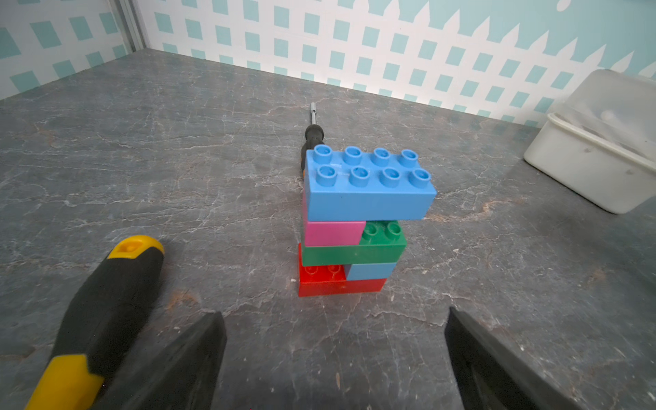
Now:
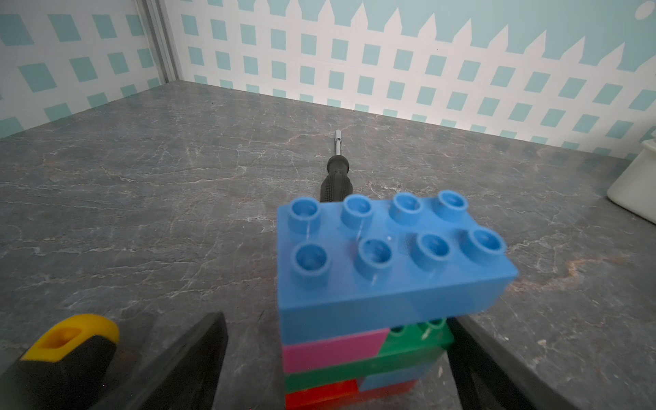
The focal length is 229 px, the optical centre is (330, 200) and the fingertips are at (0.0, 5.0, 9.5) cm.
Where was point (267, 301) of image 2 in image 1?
[266, 232]
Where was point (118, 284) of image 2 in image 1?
[146, 224]
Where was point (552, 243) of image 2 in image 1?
[476, 191]
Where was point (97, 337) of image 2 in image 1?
[153, 248]
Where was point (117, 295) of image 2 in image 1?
[148, 232]
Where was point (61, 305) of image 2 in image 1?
[105, 239]
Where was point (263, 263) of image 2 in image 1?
[260, 208]
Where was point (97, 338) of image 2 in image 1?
[154, 248]
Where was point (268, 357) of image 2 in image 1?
[271, 264]
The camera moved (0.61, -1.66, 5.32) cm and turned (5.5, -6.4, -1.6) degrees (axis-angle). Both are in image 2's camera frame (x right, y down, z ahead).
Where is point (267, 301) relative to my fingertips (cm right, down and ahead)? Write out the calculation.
Match in image 1: (266, 232)
Lens distortion: small, but non-square pixels can throw off triangulation
Depth by eye ≈ 14.7 cm
Right of the camera ≈ -4.1 cm
Down from the camera ≈ 6.1 cm
From the fingertips = (right, down, depth) - fingertips = (-4.1, 6.1, 14.7) - (0.0, 5.0, 9.5) = (-4.1, 1.1, 5.2) cm
Would closing now pinch that exact spot? no
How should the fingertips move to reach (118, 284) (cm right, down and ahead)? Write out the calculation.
Match in image 1: (146, 224)
Lens distortion: small
Without the rotation = (146, 224) rotated by (-5.5, 6.4, 1.6) degrees = (182, 239)
Shift in x = 182 - 118 = 64 px
Pixels from centre = 182 - 330 = -148 px
Depth = (focal length × move right - pixels from centre × move ahead) / shift = (229 × 0.61 - (-148) × 5.32) / 64 = (139.69 - (-787.36)) / 64 = 927.05 / 64 = 14.5 cm
Right of the camera ≈ -13.5 cm
Down from the camera ≈ 5.0 cm
From the fingertips = (right, down, depth) - fingertips = (-13.5, 5.0, 14.5) - (0.0, 5.0, 9.5) = (-13.5, 0.0, 5.0) cm
Would closing now pinch that exact spot? no
